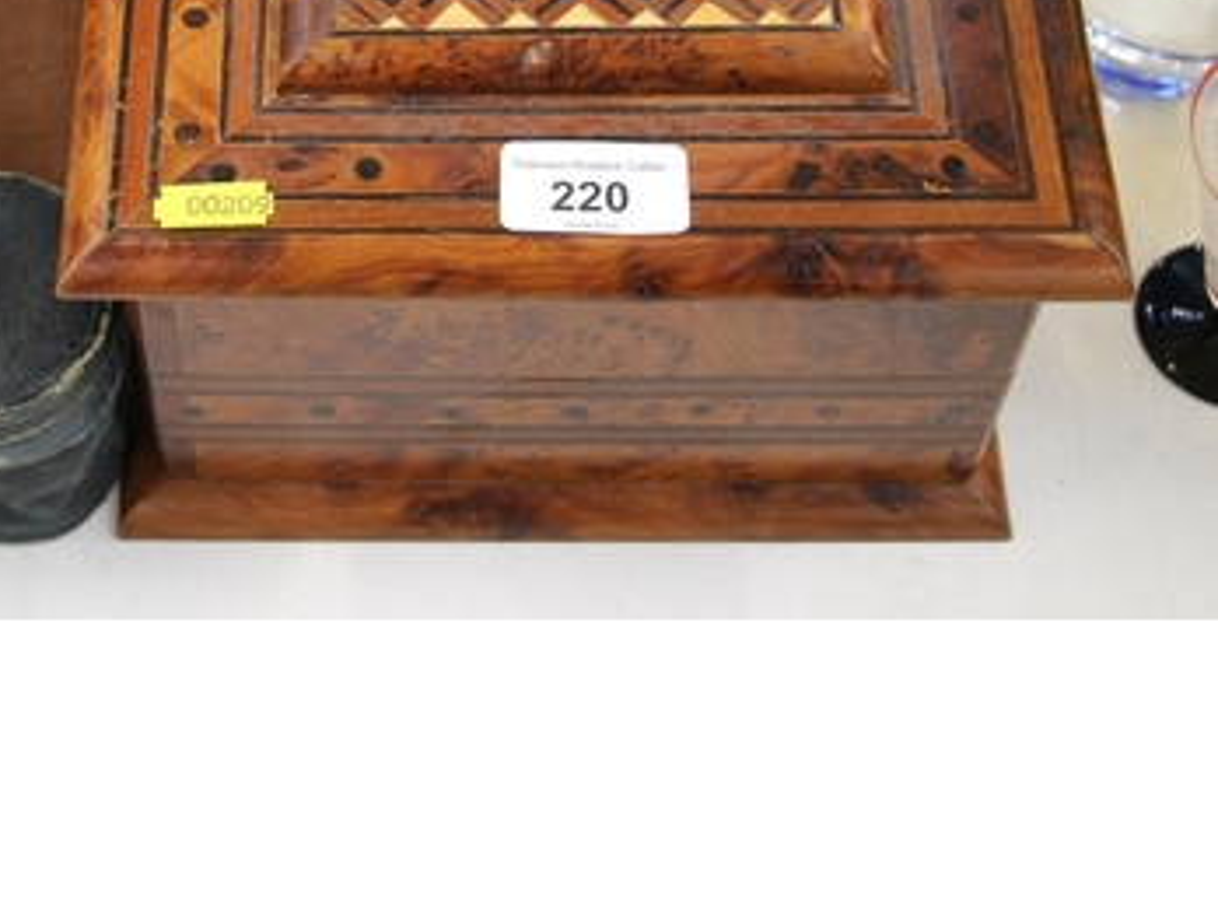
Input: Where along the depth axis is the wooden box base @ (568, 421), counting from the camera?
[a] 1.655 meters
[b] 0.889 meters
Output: [b]
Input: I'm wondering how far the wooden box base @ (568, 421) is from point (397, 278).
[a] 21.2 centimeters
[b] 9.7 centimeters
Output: [b]
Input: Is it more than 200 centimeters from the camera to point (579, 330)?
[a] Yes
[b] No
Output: [b]
